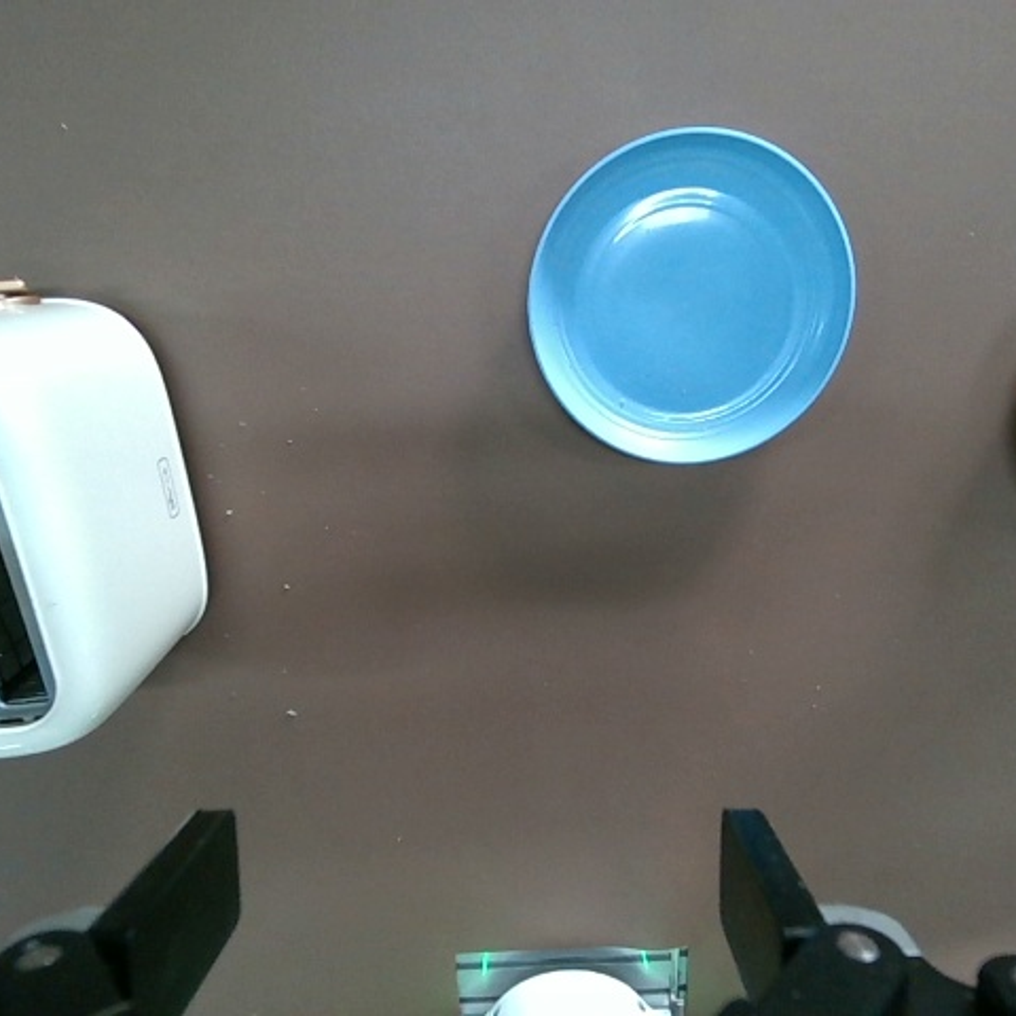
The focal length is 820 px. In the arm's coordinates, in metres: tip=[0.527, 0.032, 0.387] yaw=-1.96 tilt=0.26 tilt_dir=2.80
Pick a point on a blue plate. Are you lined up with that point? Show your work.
Blue plate: pixel (693, 274)
Spot straight below the gripper: (509, 406)
Offset right in the image ≈ 0.116 m
Offset up in the image ≈ 0.081 m
Image right, in the arm's axes = (cos(yaw), sin(yaw)) = (cos(-1.96), sin(-1.96)) = (-0.379, -0.925)
Image up, in the arm's axes = (-sin(yaw), cos(yaw)) = (0.925, -0.379)
Move = offset right × image right + offset up × image up = 0.116 × (-0.379, -0.925) + 0.081 × (0.925, -0.379) = (0.031, -0.138) m
New position = tip + move = (0.527, 0.032) + (0.031, -0.138) = (0.558, -0.106) m
Length of the move = √(0.031² + (-0.138)²) = 0.141 m
Lined up (within 0.02 m)? 0.141 ≥ 0.02, so no
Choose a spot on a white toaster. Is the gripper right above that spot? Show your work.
White toaster: pixel (11, 422)
Spot straight below the gripper: (509, 406)
Offset right in the image ≈ -0.226 m
Offset up in the image ≈ 0.032 m
Image right, in the arm's axes = (cos(yaw), sin(yaw)) = (cos(-1.96), sin(-1.96)) = (-0.379, -0.925)
Image up, in the arm's axes = (-sin(yaw), cos(yaw)) = (0.925, -0.379)
Move = offset right × image right + offset up × image up = -0.226 × (-0.379, -0.925) + 0.032 × (0.925, -0.379) = (0.115, 0.197) m
New position = tip + move = (0.527, 0.032) + (0.115, 0.197) = (0.642, 0.229) m
Length of the move = √(0.115² + 0.197²) = 0.228 m
Lined up (within 0.02 m)? 0.228 ≥ 0.02, so no
